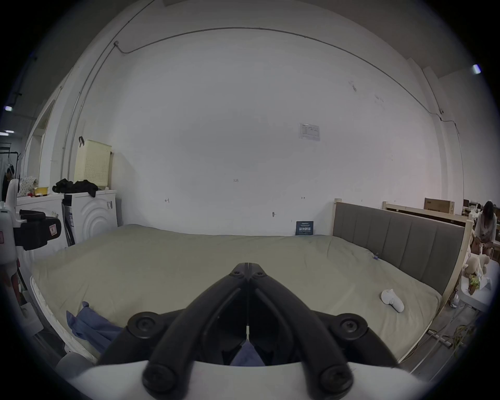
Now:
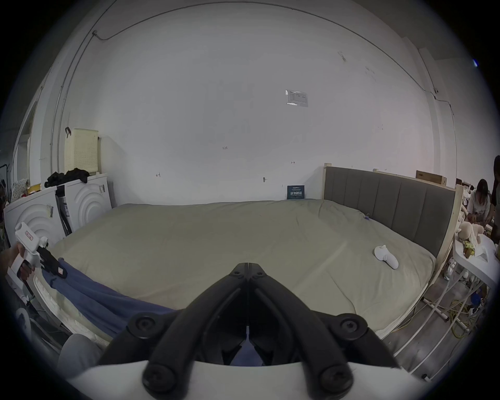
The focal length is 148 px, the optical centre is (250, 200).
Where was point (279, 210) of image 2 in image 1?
[288, 246]
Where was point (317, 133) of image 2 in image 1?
[328, 168]
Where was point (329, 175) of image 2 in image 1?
[339, 211]
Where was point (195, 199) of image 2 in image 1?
[203, 229]
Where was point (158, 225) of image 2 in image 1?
[163, 254]
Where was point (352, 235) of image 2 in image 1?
[360, 277]
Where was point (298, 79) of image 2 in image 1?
[311, 112]
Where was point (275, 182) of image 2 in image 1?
[284, 217]
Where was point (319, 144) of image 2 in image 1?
[330, 179]
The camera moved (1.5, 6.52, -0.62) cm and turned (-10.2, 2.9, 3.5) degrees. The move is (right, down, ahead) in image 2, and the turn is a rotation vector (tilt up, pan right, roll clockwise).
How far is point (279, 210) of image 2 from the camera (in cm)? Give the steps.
Same point in image 1: (288, 246)
Lens distortion: small
Without the rotation = (288, 246) rotated by (10.2, -2.9, -3.5) degrees = (281, 216)
Shift in y = 216 - 210 = 6 px, too small to triangulate
Depth ≈ 101.7 cm
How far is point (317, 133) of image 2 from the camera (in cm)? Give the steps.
Same point in image 1: (328, 168)
Lens distortion: too large to triangulate
Depth ≈ 125.4 cm
